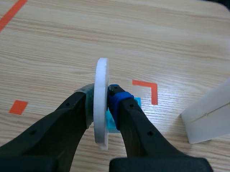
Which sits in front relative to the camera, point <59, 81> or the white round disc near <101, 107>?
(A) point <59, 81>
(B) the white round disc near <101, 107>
B
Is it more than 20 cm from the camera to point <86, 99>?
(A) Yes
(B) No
B
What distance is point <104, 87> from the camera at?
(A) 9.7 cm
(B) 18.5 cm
A
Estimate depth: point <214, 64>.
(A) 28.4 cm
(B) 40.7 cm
A
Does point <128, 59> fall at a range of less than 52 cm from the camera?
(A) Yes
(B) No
A
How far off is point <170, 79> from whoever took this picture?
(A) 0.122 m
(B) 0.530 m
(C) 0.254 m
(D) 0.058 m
C
